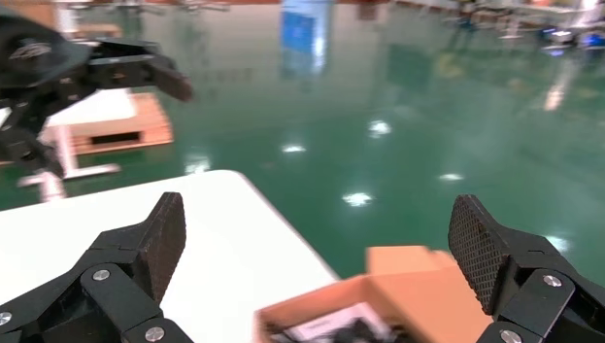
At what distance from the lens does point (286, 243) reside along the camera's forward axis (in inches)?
29.80

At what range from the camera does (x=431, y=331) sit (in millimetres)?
517

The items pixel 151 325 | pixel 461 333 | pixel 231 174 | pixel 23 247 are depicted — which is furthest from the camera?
pixel 231 174

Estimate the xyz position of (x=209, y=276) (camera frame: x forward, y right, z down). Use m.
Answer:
(0.656, -0.146, 0.164)

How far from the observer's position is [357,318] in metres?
0.588

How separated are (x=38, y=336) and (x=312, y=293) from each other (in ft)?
1.634

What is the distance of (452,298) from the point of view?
1.991 feet

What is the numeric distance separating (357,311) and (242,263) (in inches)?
8.10

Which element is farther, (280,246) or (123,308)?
(280,246)

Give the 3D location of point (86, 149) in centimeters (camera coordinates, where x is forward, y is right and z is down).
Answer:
(275.8, -142.0, -14.8)

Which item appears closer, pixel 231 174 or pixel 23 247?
pixel 23 247

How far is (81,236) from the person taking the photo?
70.6 centimetres

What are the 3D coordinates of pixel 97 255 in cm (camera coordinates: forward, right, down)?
(10.6, -5.2, 2.1)

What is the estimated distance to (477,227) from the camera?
0.425 feet

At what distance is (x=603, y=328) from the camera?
0.304 feet

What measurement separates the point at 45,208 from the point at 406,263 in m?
0.649

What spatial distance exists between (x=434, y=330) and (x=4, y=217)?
2.392 ft

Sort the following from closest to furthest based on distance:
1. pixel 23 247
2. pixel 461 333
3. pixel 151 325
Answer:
1. pixel 151 325
2. pixel 461 333
3. pixel 23 247

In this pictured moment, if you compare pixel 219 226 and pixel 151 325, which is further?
pixel 219 226

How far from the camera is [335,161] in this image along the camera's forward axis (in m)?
2.738

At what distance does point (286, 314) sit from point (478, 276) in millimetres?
457

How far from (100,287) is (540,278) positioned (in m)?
0.101

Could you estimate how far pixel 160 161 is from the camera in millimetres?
2663
